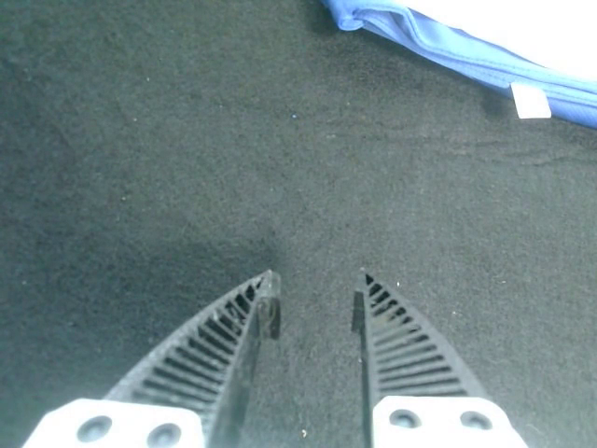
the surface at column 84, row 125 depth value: 0.174 m.
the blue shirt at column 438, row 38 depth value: 0.194 m.
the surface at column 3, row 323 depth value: 0.146 m.
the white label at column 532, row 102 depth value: 0.206 m.
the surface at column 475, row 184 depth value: 0.201 m.
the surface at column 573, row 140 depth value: 0.222 m.
